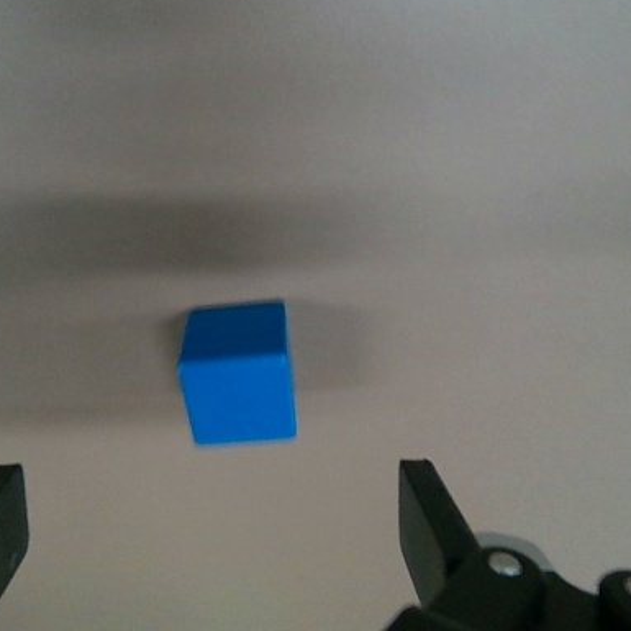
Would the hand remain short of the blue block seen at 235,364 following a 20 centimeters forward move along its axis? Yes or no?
No.

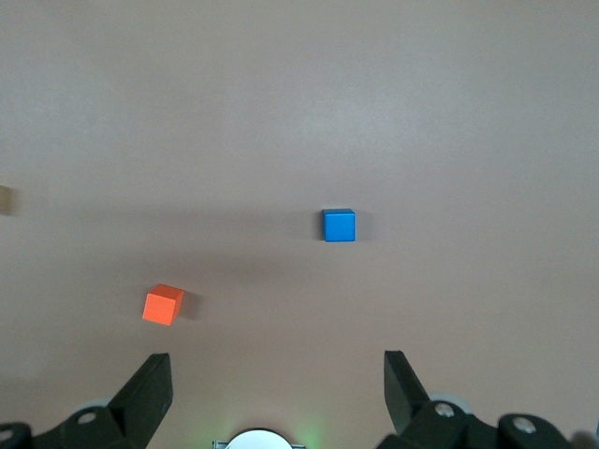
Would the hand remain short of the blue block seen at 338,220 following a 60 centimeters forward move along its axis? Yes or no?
No.

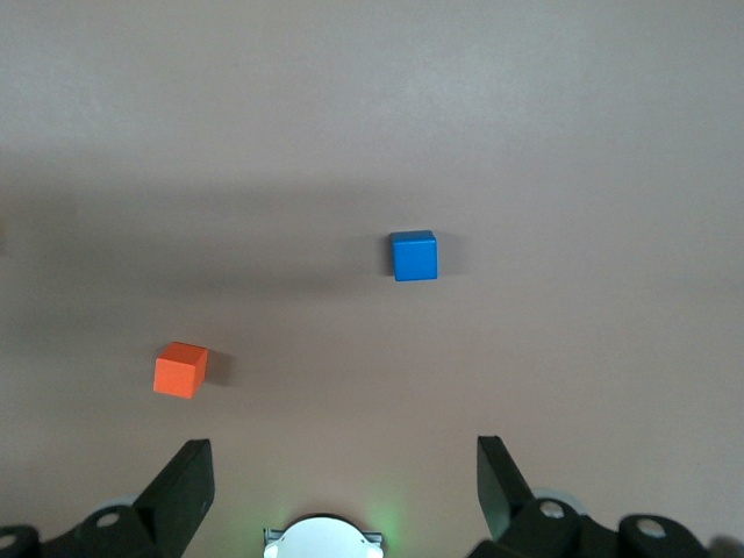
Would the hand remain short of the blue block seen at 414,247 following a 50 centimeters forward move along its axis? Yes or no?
No.

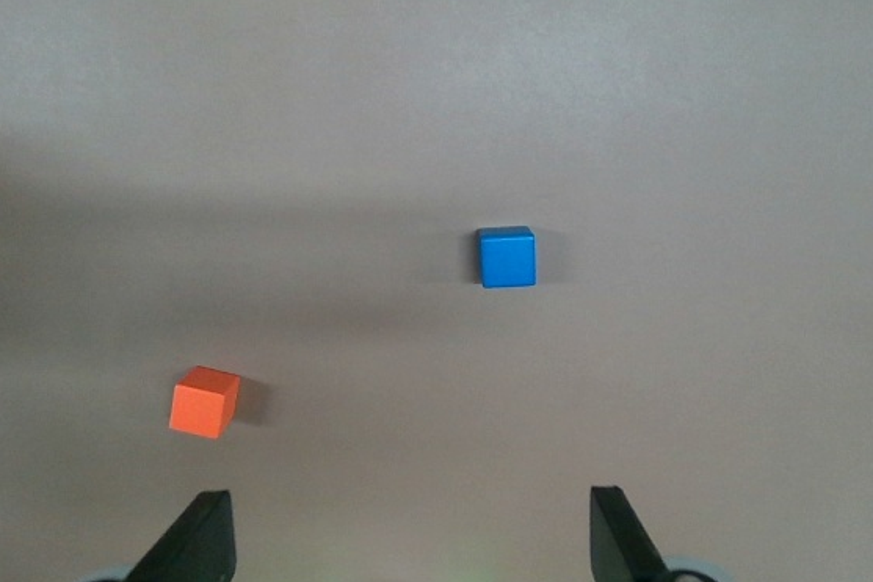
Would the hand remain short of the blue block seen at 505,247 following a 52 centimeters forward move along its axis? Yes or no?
No.

